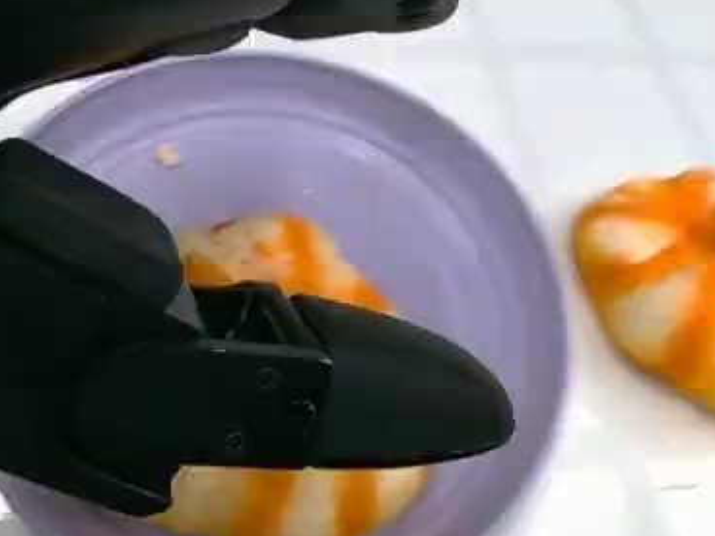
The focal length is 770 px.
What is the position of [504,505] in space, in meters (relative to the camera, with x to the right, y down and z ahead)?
(0.041, 0.066, 0.222)

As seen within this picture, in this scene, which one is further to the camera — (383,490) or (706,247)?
(706,247)

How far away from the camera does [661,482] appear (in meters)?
0.262

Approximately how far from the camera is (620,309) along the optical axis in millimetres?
271

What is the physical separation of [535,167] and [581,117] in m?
0.041

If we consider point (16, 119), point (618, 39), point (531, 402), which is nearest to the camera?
point (531, 402)

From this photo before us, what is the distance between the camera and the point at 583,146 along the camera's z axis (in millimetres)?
330

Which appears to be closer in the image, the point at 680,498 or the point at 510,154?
the point at 680,498

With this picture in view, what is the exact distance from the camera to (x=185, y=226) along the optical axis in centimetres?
26.7

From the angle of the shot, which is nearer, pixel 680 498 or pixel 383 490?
pixel 383 490

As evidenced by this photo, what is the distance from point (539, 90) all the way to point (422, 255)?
0.113 metres

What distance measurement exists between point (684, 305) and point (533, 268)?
1.95 inches

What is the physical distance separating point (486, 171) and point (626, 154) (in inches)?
3.54

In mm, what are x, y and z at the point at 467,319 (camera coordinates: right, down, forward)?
(38, 17, 271)

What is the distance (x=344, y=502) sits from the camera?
0.217 m

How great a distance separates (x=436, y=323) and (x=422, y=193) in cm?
5.0

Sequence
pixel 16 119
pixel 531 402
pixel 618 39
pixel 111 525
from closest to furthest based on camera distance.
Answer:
pixel 111 525 < pixel 531 402 < pixel 16 119 < pixel 618 39

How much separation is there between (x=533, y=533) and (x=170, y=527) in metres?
0.111

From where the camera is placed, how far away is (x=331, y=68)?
284 millimetres

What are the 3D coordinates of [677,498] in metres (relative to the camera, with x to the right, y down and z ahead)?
(0.104, 0.075, 0.261)

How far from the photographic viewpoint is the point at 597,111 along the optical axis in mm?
343

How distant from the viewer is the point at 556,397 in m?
0.241

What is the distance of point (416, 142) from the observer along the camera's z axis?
28.7 centimetres
